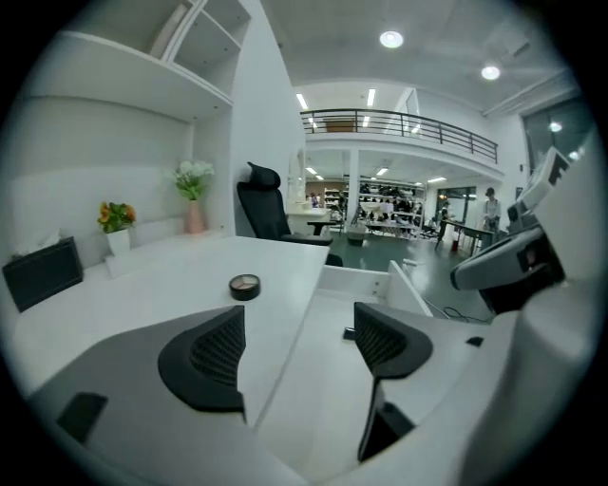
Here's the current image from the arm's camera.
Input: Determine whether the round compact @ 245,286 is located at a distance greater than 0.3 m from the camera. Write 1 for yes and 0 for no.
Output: 0
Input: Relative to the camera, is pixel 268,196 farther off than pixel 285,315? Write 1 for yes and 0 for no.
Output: 1
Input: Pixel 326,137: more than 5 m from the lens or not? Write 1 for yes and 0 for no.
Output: 0
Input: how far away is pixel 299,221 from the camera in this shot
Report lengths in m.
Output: 1.547 m
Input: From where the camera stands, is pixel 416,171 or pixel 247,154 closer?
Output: pixel 247,154
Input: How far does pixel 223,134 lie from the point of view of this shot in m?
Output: 0.422 m
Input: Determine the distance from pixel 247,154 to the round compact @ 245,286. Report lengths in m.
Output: 0.924 m
